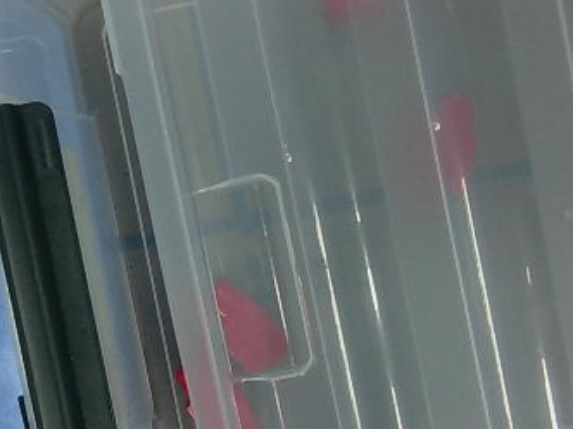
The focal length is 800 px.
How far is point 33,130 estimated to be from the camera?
0.991ft

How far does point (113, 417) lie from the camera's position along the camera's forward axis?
1.028ft

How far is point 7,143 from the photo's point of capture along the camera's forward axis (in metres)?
0.295

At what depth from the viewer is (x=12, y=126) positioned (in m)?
0.297

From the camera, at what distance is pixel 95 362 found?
1.010ft
